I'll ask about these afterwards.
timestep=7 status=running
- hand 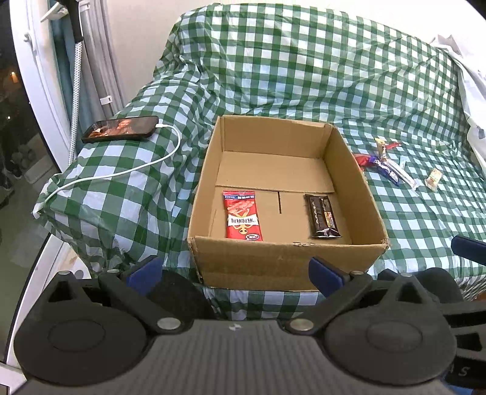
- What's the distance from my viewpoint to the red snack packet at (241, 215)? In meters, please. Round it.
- 0.41 m.
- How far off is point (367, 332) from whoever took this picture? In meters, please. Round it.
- 0.05 m.
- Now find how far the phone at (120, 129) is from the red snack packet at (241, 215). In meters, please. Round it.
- 0.29 m.
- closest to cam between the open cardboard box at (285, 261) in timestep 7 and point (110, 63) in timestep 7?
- The open cardboard box at (285, 261) in timestep 7.
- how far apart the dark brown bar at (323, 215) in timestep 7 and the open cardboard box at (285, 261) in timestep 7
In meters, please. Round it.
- 0.16 m.
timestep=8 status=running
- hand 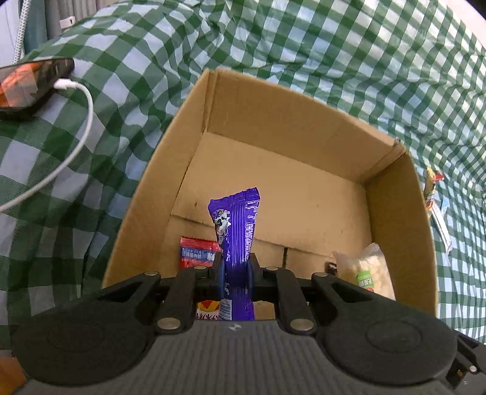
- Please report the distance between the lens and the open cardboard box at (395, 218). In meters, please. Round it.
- 0.24 m.
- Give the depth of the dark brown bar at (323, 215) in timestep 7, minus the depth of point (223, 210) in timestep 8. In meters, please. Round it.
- 0.25 m.
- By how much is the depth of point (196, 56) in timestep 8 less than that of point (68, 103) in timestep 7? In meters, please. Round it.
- 0.31 m.
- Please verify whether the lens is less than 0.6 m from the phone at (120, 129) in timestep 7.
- Yes.
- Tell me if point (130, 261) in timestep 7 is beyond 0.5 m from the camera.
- No.
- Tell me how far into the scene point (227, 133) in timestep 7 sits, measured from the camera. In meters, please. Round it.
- 0.53 m.
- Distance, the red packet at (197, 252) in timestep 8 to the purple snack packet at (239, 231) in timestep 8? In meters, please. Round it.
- 0.09 m.
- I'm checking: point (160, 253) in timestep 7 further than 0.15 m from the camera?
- Yes.
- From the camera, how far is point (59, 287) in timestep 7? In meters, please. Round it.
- 0.07 m.
